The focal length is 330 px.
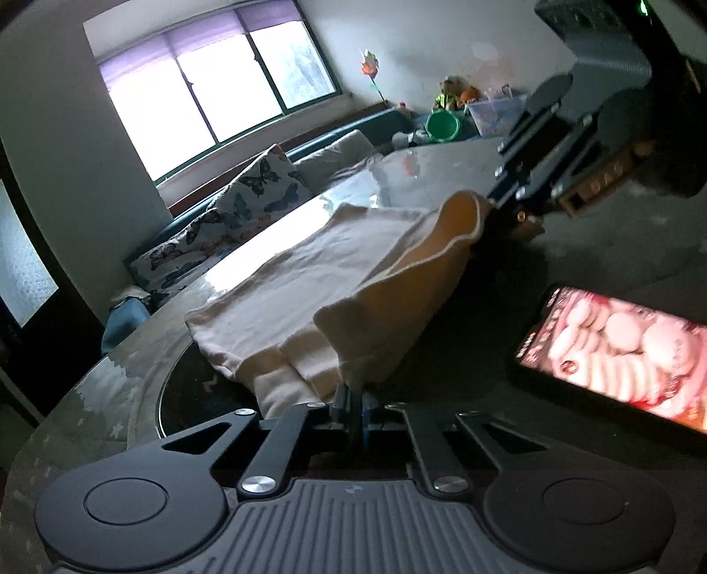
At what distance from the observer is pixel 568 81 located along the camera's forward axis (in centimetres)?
14.9

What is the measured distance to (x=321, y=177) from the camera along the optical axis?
1942 millimetres

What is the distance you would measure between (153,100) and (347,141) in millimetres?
1711

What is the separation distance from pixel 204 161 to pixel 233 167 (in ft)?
0.964

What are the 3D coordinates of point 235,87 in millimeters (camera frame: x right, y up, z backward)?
(-1060, 1972, -2255)

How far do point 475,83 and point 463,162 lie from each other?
2.001 m

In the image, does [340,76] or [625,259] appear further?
[340,76]

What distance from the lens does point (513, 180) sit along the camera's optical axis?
0.638 ft

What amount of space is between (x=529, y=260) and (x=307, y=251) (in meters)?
0.265

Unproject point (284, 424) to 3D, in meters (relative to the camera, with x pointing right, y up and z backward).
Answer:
(-0.021, -0.034, -0.094)

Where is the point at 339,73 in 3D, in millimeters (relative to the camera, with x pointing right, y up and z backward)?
(-162, 2348, -2611)

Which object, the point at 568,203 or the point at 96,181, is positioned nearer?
the point at 568,203

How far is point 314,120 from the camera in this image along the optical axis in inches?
103.83

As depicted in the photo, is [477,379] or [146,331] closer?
[477,379]

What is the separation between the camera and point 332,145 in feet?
6.570

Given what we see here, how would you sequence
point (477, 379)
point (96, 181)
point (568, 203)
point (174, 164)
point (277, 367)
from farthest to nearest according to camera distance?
point (174, 164), point (96, 181), point (277, 367), point (477, 379), point (568, 203)

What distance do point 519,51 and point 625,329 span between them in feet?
7.358

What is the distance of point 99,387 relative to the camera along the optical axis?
38.4 cm

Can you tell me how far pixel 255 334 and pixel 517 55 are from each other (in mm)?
2277

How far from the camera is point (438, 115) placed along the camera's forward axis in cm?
194.5

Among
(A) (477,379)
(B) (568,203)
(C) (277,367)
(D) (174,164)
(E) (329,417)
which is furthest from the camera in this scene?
(D) (174,164)

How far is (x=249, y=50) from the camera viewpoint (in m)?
2.180

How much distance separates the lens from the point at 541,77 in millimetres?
1408
